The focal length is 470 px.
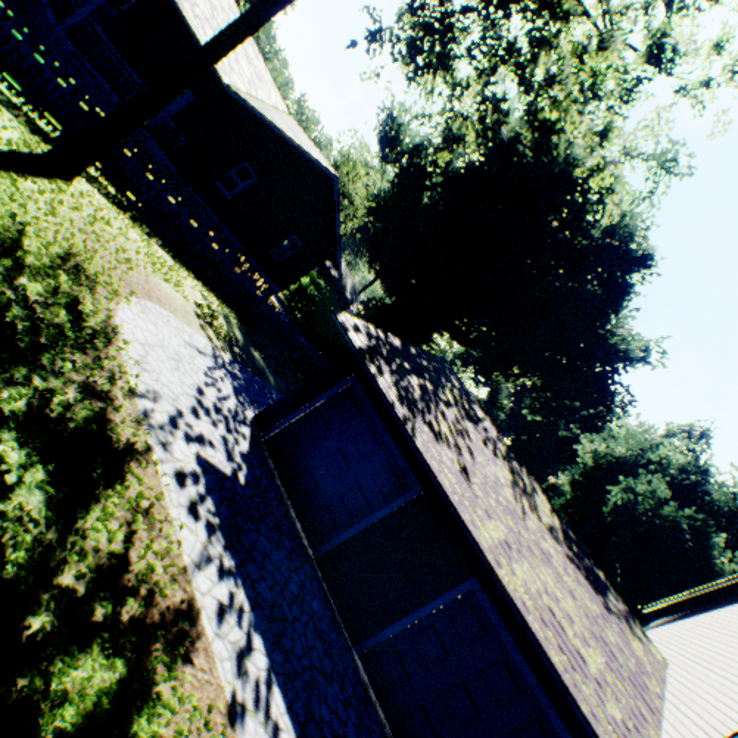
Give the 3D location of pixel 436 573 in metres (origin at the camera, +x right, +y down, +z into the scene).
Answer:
(1.42, 4.37, 10.04)

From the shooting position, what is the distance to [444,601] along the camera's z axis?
9805 mm

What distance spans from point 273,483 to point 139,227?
27.7ft

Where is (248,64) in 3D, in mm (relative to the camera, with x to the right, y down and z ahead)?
(-5071, -12678, 19608)

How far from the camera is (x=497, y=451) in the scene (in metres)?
14.1

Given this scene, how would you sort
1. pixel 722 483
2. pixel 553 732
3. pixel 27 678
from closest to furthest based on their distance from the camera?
pixel 27 678 < pixel 553 732 < pixel 722 483

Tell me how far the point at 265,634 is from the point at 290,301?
32.9m

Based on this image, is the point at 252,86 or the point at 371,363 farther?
the point at 252,86

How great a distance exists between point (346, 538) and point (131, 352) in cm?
616

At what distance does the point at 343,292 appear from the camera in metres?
60.7

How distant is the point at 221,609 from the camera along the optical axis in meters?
6.55

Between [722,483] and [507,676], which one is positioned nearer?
[507,676]

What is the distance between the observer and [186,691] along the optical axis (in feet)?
16.8

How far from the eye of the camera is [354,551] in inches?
420

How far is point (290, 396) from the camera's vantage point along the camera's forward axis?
12.6m

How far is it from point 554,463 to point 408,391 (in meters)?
63.9

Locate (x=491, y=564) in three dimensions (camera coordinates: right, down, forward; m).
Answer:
(2.20, 3.57, 8.64)

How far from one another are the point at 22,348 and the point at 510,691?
1009cm

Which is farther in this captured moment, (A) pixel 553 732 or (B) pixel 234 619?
(A) pixel 553 732

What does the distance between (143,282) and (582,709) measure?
40.0 ft

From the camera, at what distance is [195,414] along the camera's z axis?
9.51 m

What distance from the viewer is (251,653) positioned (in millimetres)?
6584

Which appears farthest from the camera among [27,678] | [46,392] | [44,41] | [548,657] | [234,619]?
[44,41]
